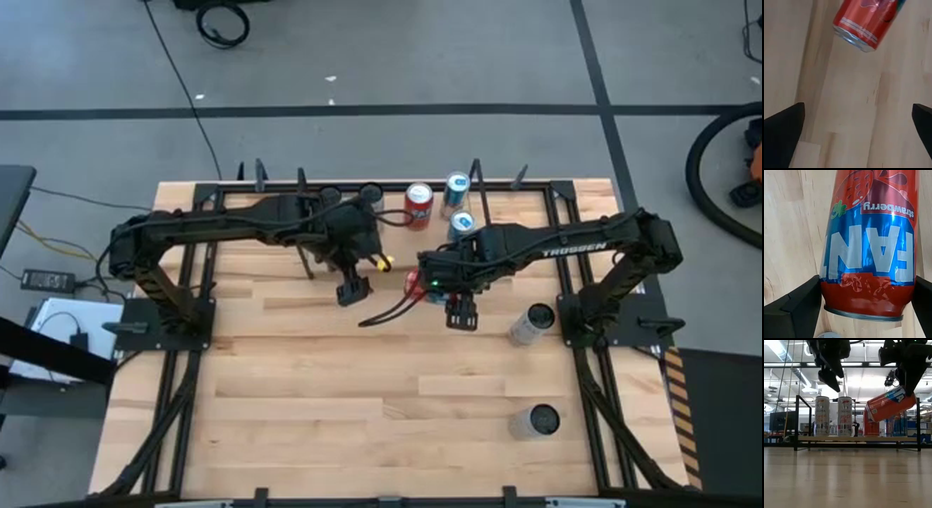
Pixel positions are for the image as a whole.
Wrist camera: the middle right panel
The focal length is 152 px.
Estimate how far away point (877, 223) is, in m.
0.085
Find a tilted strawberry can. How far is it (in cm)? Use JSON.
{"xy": [868, 244], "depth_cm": 8.3}
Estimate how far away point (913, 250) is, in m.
0.094
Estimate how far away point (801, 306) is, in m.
0.068
